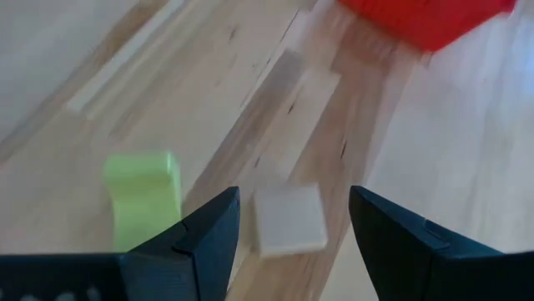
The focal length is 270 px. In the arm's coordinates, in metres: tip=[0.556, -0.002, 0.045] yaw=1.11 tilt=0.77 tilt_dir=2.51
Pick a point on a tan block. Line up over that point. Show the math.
Tan block: pixel (289, 219)
Going straight down, the gripper lands at: (277, 215)
Error right in the image ≈ 0.008 m
Error up in the image ≈ -0.002 m
Image right, in the arm's axes = (cos(yaw), sin(yaw)) = (cos(1.11), sin(1.11)) = (0.445, 0.896)
Image up, in the arm's axes = (-sin(yaw), cos(yaw)) = (-0.896, 0.445)
Move = error right · image right + error up · image up = 0.008 · (0.445, 0.896) + (-0.002) · (-0.896, 0.445) = (0.005, 0.006) m
New position = tip + move = (0.556, -0.002) + (0.005, 0.006) = (0.561, 0.004) m
Distance to move = √(0.005² + 0.006²) = 0.008 m
Lined up already (within 0.02 m)? 0.008 < 0.02, so yes
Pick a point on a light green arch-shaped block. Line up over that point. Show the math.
Light green arch-shaped block: pixel (143, 196)
Going straight down, the gripper lands at: (277, 215)
Error right in the image ≈ -0.066 m
Error up in the image ≈ 0.003 m
Image right, in the arm's axes = (cos(yaw), sin(yaw)) = (cos(1.11), sin(1.11)) = (0.445, 0.896)
Image up, in the arm's axes = (-sin(yaw), cos(yaw)) = (-0.896, 0.445)
Move = error right · image right + error up · image up = -0.066 · (0.445, 0.896) + 0.003 · (-0.896, 0.445) = (-0.032, -0.058) m
New position = tip + move = (0.556, -0.002) + (-0.032, -0.058) = (0.524, -0.060) m
Distance to move = √((-0.032)² + (-0.058)²) = 0.066 m
Lined up already (within 0.02 m)? 0.066 ≥ 0.02, so no
